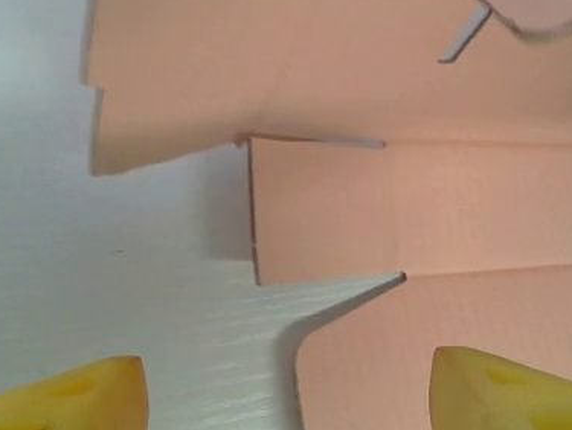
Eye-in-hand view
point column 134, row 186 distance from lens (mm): 151
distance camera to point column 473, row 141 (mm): 187
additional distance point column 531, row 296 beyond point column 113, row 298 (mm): 46
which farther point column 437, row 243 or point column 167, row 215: point column 437, row 243
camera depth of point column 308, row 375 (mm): 159
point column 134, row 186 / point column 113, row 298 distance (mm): 28
